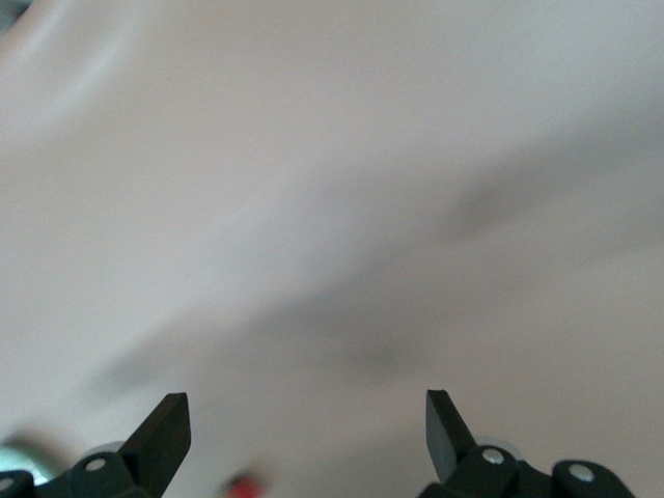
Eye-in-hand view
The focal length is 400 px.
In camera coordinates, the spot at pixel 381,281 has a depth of 273 millimetres.
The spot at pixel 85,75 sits 298 millimetres from the camera.
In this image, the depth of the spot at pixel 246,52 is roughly 254 millimetres.
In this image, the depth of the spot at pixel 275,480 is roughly 368 millimetres.
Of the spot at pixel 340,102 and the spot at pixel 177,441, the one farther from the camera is the spot at pixel 340,102.
